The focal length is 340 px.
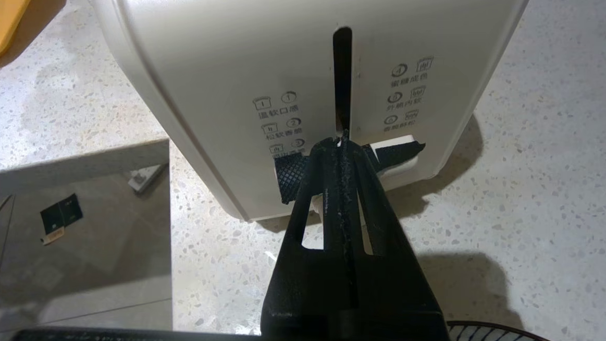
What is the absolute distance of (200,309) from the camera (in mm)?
202

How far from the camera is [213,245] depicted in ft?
0.718

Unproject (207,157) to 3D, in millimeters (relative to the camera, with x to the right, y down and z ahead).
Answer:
(-36, -5, 126)

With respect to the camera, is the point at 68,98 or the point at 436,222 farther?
the point at 68,98

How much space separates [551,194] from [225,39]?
0.760 feet

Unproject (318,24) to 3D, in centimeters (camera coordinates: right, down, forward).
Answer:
(0.4, -3.8, 8.8)

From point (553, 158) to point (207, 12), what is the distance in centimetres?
24.8

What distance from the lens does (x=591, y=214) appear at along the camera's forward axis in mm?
213

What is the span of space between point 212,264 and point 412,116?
6.06 inches

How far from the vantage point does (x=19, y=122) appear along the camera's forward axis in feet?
0.900

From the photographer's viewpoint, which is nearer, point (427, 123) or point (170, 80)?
point (170, 80)

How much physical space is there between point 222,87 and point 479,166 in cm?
19.7

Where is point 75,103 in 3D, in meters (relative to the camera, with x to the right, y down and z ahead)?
(-0.191, -0.056, 0.281)

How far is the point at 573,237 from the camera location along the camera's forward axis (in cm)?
20.7

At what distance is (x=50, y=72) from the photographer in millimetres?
297

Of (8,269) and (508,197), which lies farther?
(8,269)

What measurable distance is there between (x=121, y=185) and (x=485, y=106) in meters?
1.221

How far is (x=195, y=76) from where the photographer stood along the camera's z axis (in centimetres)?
9.4

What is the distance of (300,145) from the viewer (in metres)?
0.127

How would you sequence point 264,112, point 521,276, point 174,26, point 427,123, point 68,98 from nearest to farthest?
point 174,26
point 264,112
point 427,123
point 521,276
point 68,98

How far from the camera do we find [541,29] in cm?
28.1

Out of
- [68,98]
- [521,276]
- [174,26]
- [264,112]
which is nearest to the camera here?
[174,26]
